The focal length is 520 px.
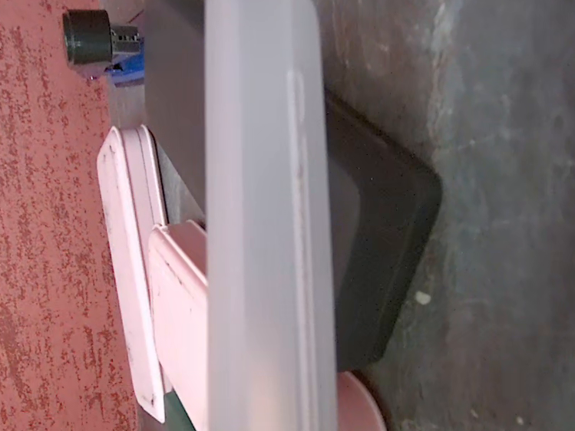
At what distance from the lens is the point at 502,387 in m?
0.13

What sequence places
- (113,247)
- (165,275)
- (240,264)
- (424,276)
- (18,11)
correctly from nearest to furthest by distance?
(240,264), (424,276), (165,275), (113,247), (18,11)

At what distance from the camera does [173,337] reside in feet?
0.93

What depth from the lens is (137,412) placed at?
0.59 metres

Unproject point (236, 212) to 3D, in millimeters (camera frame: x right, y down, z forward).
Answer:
(-8, 0, 78)

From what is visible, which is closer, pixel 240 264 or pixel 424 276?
pixel 240 264

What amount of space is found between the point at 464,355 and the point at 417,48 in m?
0.08

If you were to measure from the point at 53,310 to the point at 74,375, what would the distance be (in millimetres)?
83

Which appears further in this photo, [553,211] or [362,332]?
[362,332]

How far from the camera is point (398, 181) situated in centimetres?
13.6

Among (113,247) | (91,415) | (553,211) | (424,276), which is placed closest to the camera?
(553,211)

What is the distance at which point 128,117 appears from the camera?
1.441 feet

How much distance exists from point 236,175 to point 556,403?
0.293 ft

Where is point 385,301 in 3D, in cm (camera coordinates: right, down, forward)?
(2.9, 2.4, 15.1)

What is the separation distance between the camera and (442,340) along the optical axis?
0.14 meters

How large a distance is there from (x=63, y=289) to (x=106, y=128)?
6.64 inches

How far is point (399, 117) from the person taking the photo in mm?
153

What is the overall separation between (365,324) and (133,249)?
0.808 ft

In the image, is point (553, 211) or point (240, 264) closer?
point (240, 264)

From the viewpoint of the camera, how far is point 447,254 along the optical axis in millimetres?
140

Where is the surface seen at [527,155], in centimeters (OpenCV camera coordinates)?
(5.3, -1.1, 11.8)

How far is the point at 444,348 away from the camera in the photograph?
143 mm
